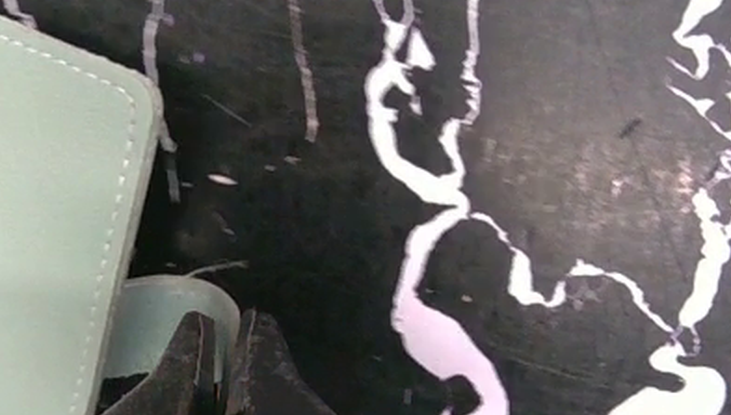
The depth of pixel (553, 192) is 15.1 centimetres.
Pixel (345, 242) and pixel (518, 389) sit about 4.6 centimetres from each other.
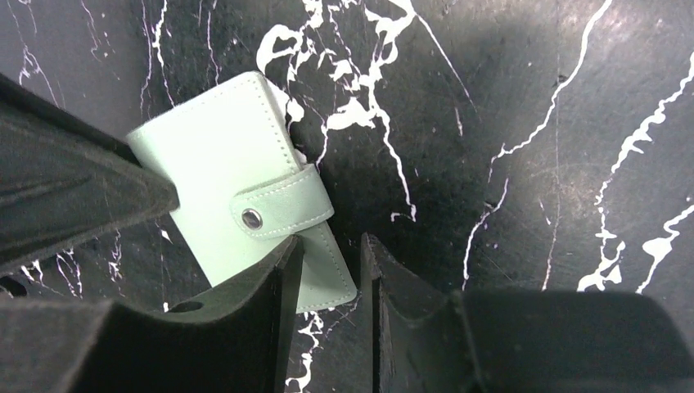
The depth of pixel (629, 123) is 10.5 centimetres.
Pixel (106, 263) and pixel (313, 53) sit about 19.9 centimetres from each other.
